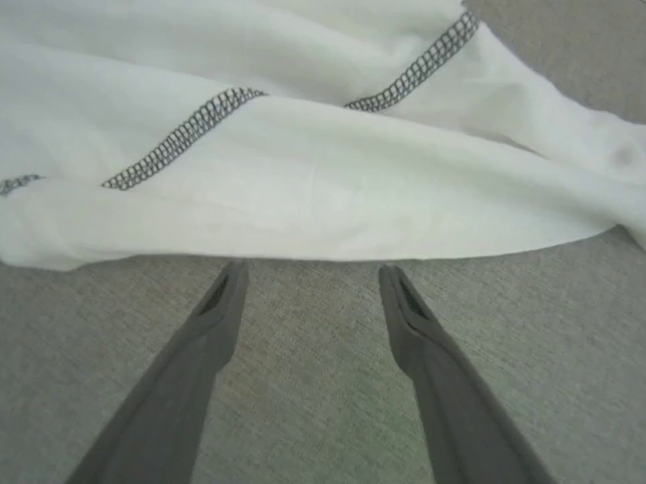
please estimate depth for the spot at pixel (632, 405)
~12.6 cm
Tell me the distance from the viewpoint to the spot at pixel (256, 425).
~10.6 cm
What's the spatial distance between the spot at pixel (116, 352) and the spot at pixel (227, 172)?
~7.5 cm
